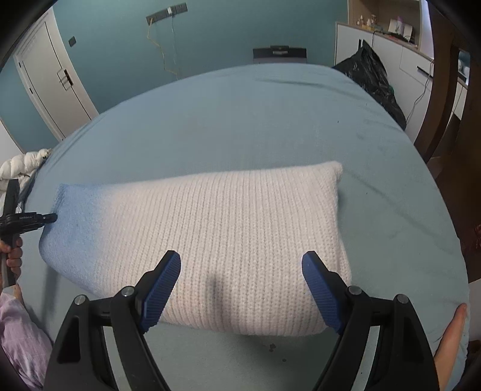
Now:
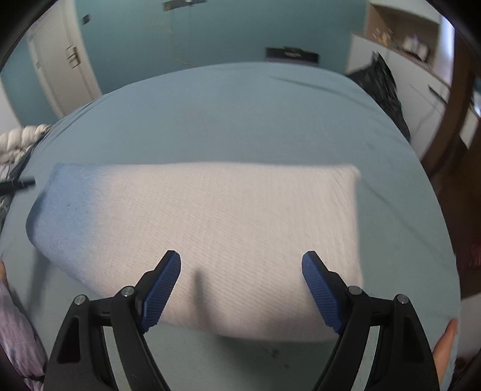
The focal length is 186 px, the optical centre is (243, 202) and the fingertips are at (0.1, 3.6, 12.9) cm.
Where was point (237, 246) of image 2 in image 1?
[223, 251]
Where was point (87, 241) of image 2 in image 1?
[95, 255]
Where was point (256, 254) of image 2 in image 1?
[241, 257]
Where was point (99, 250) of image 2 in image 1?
[107, 262]
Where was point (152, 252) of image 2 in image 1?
[152, 261]
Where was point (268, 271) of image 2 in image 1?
[253, 273]
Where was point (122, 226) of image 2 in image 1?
[125, 240]
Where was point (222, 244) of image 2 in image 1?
[210, 251]
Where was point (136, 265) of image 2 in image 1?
[139, 274]
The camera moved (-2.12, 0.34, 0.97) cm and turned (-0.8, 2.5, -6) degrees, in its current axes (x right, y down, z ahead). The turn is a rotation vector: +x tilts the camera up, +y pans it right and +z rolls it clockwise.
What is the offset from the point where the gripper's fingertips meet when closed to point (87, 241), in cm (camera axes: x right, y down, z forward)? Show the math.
Match in image 1: (95, 255)
Lens distortion: too large to triangulate
Depth by eye ≈ 15.8 cm
Right of the camera ≈ -18.8 cm
Down from the camera ≈ 4.6 cm
From the fingertips = (right, down, depth) - fingertips = (-18.8, 4.6, 15.8) - (0.1, 3.6, 12.9) = (-18.9, 1.0, 2.9) cm
Between the fingers? no
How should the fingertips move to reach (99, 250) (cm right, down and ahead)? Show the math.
Match in image 1: (107, 262)
Lens distortion: too large to triangulate
Depth by eye ≈ 15.3 cm
Right of the camera ≈ -15.9 cm
Down from the camera ≈ 5.2 cm
From the fingertips = (right, down, depth) - fingertips = (-15.9, 5.2, 15.3) - (0.1, 3.6, 12.9) = (-16.0, 1.6, 2.4) cm
Between the fingers? no
